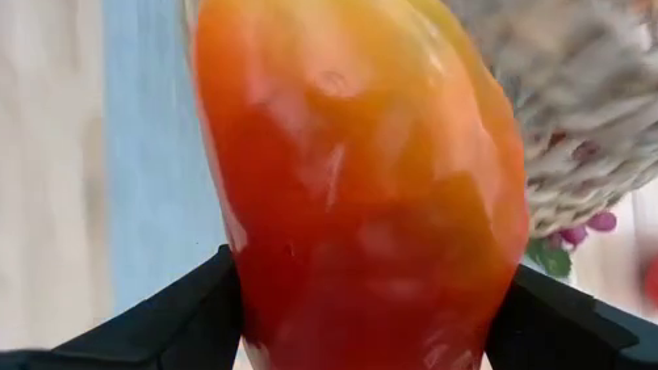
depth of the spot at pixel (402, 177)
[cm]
6.9 cm, roughly.

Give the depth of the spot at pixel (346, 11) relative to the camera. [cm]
Looks like 6.7 cm.

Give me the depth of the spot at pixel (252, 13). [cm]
Maybe 6.9 cm.

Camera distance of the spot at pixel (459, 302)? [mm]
It's about 80 mm away.

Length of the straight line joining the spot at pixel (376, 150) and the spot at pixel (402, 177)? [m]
About 0.006 m.

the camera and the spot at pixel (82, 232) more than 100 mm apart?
Yes.

